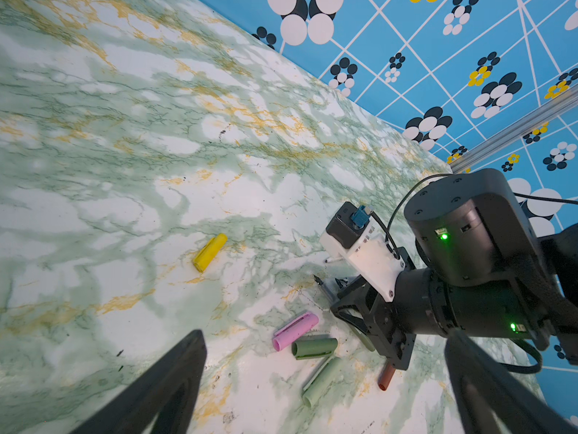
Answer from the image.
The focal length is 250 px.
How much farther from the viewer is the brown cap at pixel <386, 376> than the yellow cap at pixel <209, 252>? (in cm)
Something like 5.0 centimetres.
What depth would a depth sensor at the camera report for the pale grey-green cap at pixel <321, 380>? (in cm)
The pale grey-green cap at pixel <321, 380> sits about 26.9 centimetres away.
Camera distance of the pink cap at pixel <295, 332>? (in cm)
27.2 centimetres.
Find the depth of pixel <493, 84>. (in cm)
It's roughly 59.2 centimetres from the lens.
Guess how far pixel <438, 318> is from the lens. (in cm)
It's 20.1 centimetres away.
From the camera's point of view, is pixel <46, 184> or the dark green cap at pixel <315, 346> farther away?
The dark green cap at pixel <315, 346> lies farther out.
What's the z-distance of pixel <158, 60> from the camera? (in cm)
Roughly 33.6 centimetres.
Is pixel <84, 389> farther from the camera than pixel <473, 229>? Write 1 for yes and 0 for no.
1
